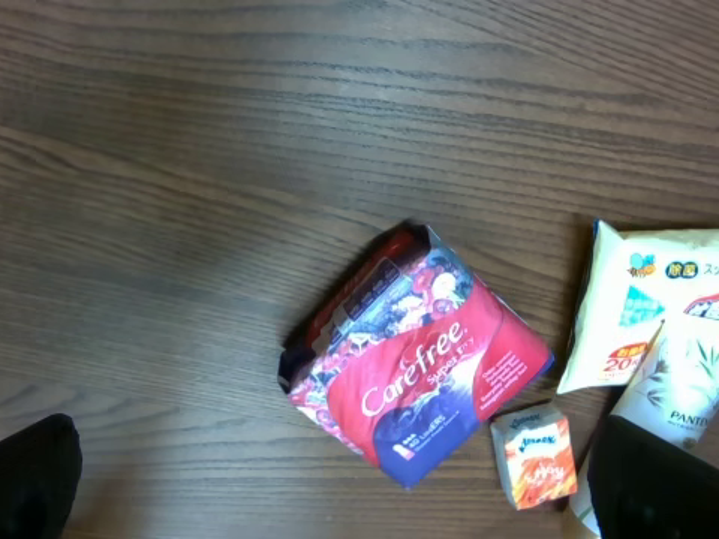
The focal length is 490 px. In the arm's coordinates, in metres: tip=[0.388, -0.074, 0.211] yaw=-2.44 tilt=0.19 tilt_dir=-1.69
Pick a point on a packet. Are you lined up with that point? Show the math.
Packet: pixel (415, 352)
Where the gripper would land: (274, 212)
Error right in the image ≈ 0.075 m
Error up in the image ≈ -0.069 m
Image right, in the arm's axes = (cos(yaw), sin(yaw)) = (cos(-2.44), sin(-2.44)) = (-0.764, -0.645)
Image up, in the arm's axes = (-sin(yaw), cos(yaw)) = (0.645, -0.764)
Move = error right × image right + error up × image up = 0.075 × (-0.764, -0.645) + (-0.069) × (0.645, -0.764) = (-0.102, 0.004) m
New position = tip + move = (0.388, -0.074) + (-0.102, 0.004) = (0.286, -0.070) m
Length of the move = √((-0.102)² + 0.004²) = 0.102 m
Lined up (within 0.02 m)? 0.102 ≥ 0.02, so no
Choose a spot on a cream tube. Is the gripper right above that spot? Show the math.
Cream tube: pixel (701, 354)
Where the gripper would land: (274, 212)
Error right in the image ≈ 0.284 m
Error up in the image ≈ -0.095 m
Image right, in the arm's axes = (cos(yaw), sin(yaw)) = (cos(-2.44), sin(-2.44)) = (-0.764, -0.645)
Image up, in the arm's axes = (-sin(yaw), cos(yaw)) = (0.645, -0.764)
Move = error right × image right + error up × image up = 0.284 × (-0.764, -0.645) + (-0.095) × (0.645, -0.764) = (-0.278, -0.111) m
New position = tip + move = (0.388, -0.074) + (-0.278, -0.111) = (0.110, -0.185) m
Length of the move = √((-0.278)² + (-0.111)²) = 0.299 m
Lined up (within 0.02 m)? 0.299 ≥ 0.02, so no
